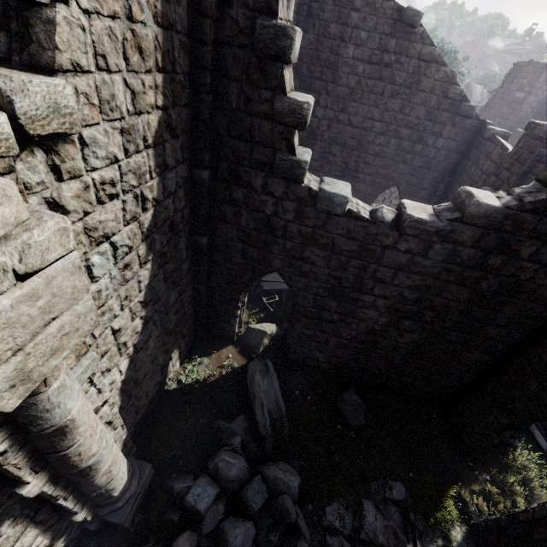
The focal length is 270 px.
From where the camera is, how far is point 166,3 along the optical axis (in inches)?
143

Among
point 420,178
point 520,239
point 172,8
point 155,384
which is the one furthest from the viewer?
point 420,178

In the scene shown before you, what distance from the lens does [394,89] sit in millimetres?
11742

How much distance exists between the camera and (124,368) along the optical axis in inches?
205

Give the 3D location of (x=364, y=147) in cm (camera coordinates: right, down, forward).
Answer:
(442, -612, 1327)

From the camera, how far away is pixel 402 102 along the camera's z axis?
11961mm

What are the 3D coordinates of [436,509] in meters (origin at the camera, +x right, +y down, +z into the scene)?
(4.06, 5.89, 6.82)

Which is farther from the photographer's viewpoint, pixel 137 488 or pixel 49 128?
pixel 137 488

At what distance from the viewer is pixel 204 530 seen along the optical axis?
5.61m

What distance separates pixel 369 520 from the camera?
22.3 ft

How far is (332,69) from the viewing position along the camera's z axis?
38.7ft

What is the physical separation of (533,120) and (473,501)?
36.5ft

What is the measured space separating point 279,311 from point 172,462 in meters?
5.87

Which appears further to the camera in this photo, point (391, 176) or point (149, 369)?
point (391, 176)

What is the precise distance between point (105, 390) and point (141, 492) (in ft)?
10.4

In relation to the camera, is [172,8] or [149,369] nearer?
[172,8]

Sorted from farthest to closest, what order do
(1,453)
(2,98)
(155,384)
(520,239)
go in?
(155,384)
(520,239)
(1,453)
(2,98)

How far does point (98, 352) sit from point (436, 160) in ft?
49.7

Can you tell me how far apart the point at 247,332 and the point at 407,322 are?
5203mm

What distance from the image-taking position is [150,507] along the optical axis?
19.5ft

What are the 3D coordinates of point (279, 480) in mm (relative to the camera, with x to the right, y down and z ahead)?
(156, 5041, 6652)

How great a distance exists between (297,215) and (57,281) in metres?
4.78

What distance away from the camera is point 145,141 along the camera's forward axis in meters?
3.97
